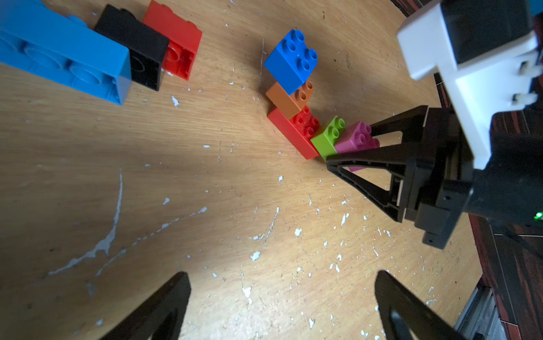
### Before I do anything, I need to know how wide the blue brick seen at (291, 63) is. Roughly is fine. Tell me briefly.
I'd put it at 0.03 m.

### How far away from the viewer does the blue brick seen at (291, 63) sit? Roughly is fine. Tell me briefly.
0.15 m.

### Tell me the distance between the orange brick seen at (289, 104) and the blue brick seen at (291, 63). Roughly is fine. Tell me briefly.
It comes to 0.03 m.

